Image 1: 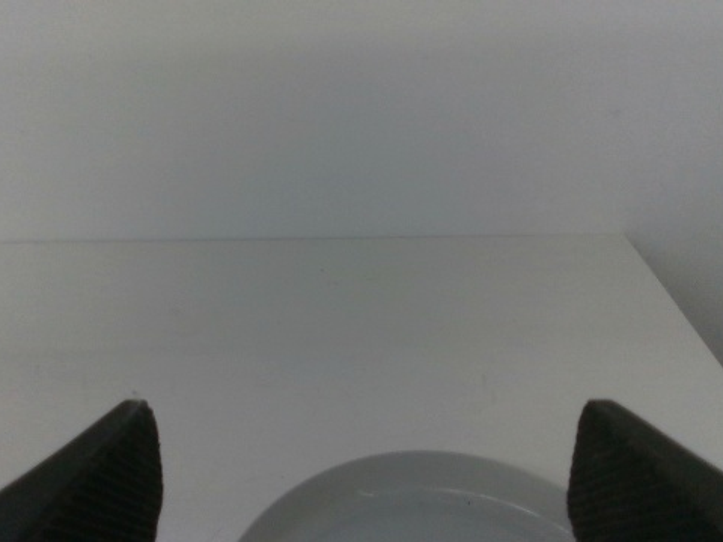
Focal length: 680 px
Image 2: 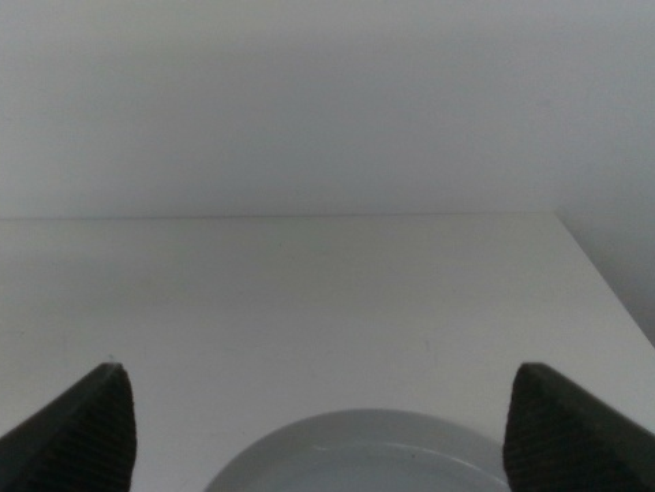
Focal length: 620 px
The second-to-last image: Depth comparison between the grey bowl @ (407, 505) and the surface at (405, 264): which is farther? It's the surface at (405, 264).
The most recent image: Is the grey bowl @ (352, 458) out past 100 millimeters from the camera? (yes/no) Yes
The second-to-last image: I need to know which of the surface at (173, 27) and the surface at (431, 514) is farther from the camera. My answer is the surface at (173, 27).
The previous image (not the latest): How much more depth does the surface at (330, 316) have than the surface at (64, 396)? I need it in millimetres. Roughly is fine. The surface at (330, 316) is farther by 94 millimeters.
